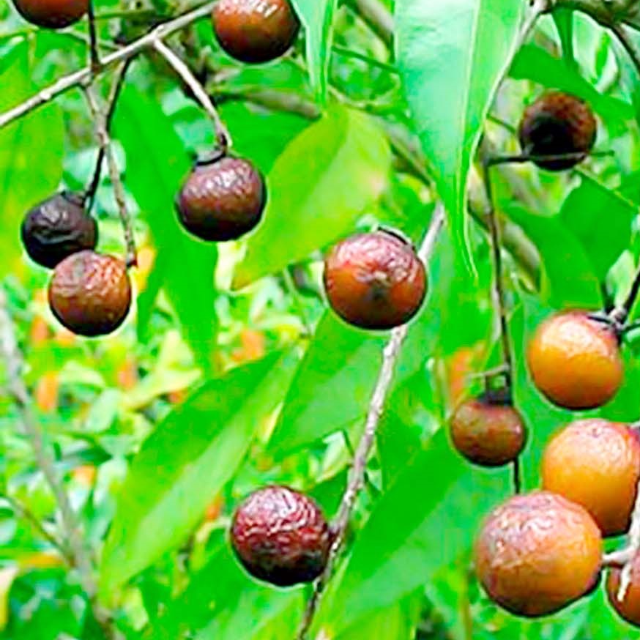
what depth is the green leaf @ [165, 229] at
Roughly 66.0 centimeters from the viewpoint.

